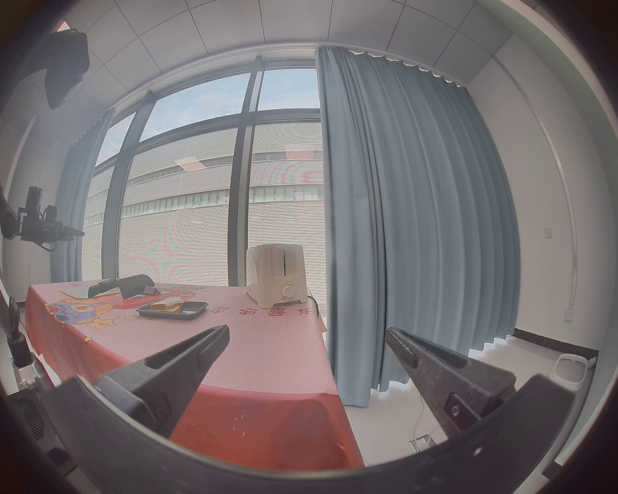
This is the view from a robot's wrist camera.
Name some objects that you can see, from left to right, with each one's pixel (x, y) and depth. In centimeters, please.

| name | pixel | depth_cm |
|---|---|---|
| black tray | [190, 310] | 34.2 |
| white toaster | [276, 273] | 41.9 |

